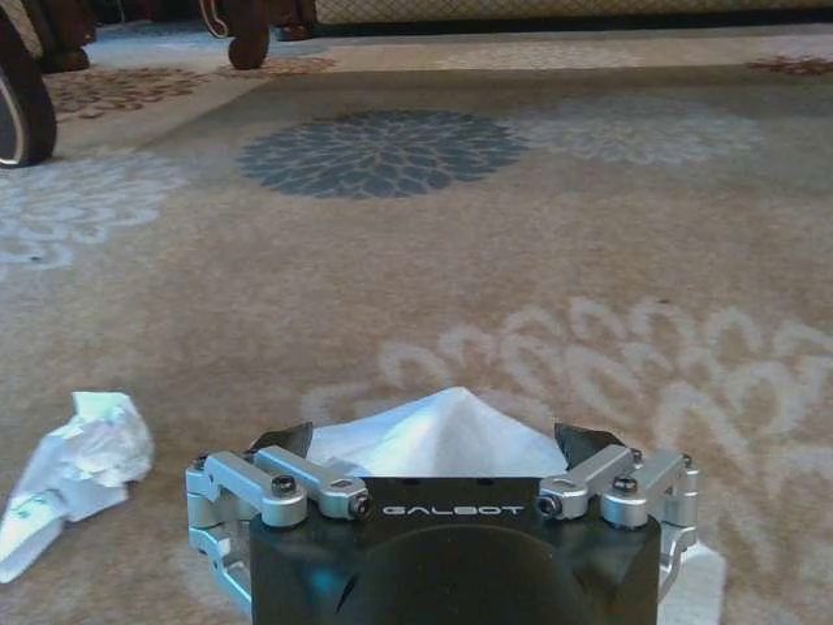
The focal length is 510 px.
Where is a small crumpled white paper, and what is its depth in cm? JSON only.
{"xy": [78, 457], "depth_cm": 21.8}
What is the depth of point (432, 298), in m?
0.365
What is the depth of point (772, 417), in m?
0.261
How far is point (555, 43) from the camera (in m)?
1.333
